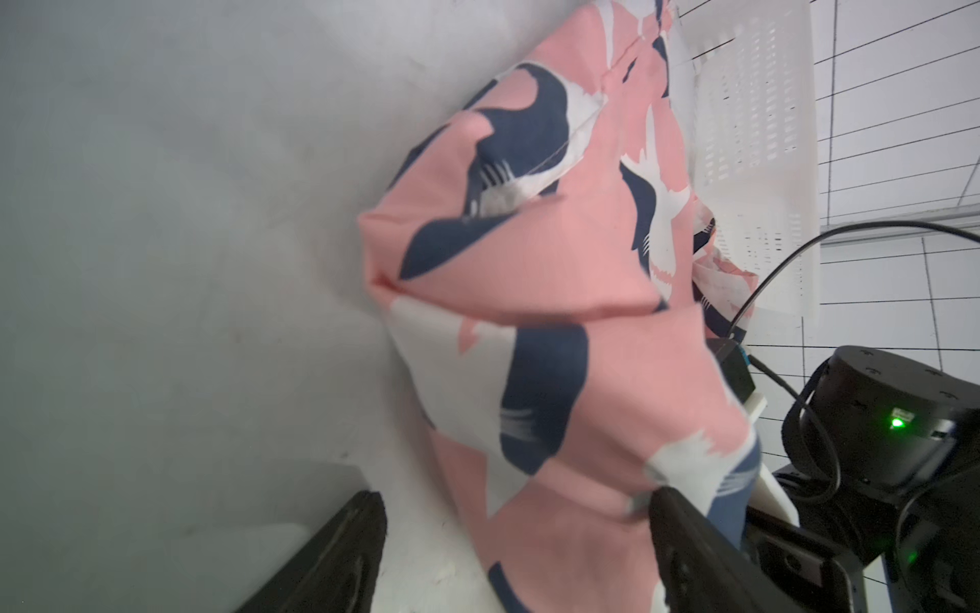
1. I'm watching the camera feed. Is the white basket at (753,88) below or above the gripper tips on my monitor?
Above.
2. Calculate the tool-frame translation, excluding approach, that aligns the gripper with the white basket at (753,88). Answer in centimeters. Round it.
26 centimeters to the right, 12 centimeters up.
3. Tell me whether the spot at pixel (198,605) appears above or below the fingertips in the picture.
Below.
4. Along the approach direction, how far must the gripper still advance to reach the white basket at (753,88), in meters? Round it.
0.34 meters.
